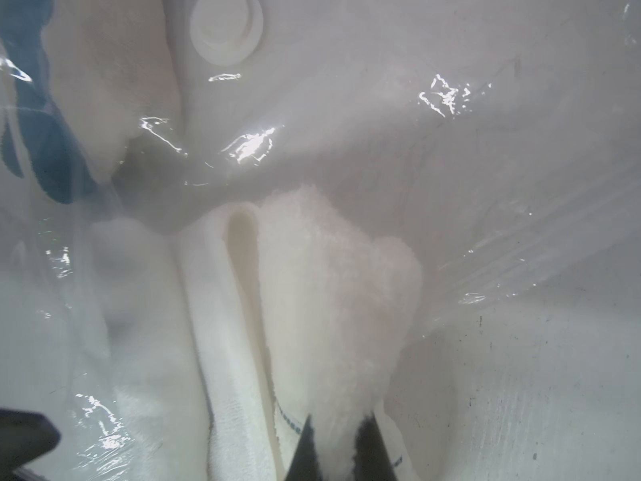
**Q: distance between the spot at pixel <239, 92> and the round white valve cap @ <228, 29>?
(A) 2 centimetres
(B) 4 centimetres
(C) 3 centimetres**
B

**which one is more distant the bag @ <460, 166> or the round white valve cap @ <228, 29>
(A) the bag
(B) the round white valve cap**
B

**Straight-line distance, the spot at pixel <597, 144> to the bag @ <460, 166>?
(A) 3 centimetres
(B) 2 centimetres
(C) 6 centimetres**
C

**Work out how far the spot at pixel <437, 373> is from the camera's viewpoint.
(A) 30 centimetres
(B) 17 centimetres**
B

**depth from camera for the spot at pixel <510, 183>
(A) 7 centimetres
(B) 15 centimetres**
B

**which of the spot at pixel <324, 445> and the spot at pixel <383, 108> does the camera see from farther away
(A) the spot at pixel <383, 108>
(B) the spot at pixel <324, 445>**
A

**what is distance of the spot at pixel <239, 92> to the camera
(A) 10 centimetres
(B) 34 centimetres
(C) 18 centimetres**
C

